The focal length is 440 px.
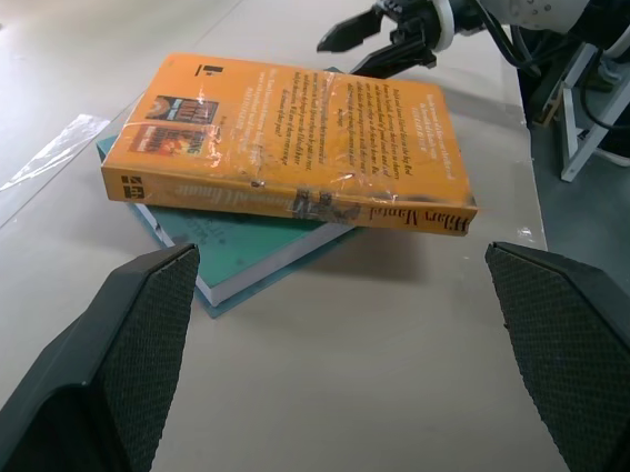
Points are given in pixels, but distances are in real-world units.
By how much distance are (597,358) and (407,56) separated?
0.367m

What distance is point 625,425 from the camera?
0.205ft

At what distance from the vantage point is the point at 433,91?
0.333 meters

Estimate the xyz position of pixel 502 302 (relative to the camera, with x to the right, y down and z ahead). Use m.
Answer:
(0.042, 0.015, 0.101)

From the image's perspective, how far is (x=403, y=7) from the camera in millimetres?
380

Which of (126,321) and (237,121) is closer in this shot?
(126,321)

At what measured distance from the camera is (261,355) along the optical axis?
240 mm

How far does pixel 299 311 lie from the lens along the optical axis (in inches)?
10.30

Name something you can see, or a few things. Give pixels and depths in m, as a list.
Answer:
- thinner teal book (247,254): 0.251 m

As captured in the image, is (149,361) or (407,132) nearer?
(149,361)

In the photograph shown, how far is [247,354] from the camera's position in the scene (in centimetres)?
23.9

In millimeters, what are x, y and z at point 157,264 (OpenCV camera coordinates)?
(-29, 5, 81)

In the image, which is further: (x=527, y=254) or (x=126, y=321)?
(x=527, y=254)

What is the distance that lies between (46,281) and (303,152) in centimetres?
17.1

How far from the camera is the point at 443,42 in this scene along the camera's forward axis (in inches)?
15.16

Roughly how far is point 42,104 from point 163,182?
21.8 centimetres

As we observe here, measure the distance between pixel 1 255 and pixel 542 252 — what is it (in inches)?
11.63

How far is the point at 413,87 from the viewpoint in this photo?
0.334 m
